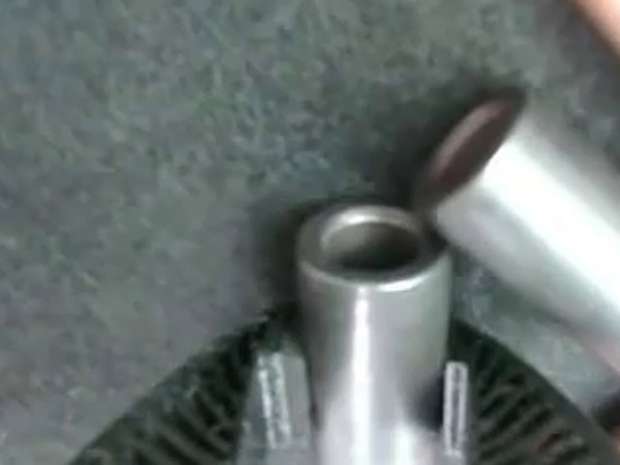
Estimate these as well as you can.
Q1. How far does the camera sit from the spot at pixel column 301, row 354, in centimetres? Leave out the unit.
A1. 12.2

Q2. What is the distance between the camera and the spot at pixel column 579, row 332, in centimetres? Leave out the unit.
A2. 12.1

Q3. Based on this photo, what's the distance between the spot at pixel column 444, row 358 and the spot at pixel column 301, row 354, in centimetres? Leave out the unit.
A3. 2.0

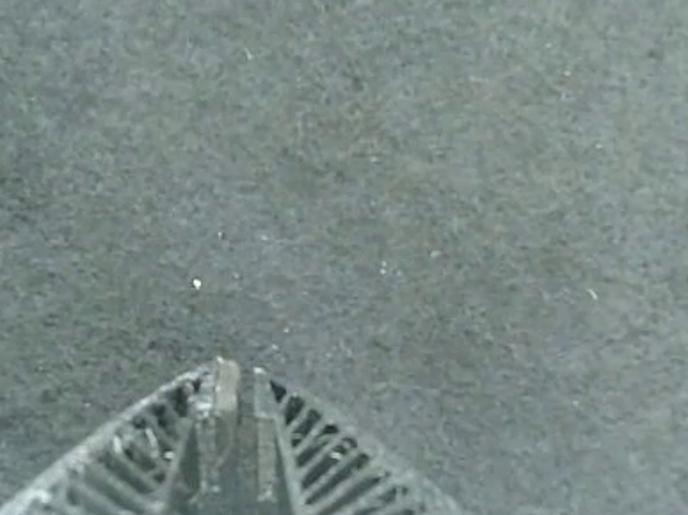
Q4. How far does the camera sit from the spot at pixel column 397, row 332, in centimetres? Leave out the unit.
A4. 13.7

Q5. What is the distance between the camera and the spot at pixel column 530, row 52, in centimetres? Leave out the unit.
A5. 14.3

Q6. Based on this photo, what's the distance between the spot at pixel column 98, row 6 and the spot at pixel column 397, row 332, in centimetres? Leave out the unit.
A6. 8.0

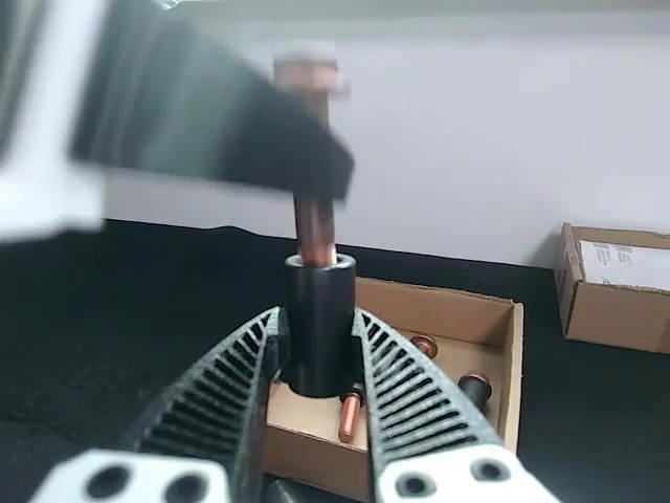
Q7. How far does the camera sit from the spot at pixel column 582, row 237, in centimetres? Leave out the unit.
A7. 41.6

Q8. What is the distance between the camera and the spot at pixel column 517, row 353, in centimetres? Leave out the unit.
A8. 28.1

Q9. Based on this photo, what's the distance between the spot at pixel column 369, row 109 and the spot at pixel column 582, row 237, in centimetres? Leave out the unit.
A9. 22.1

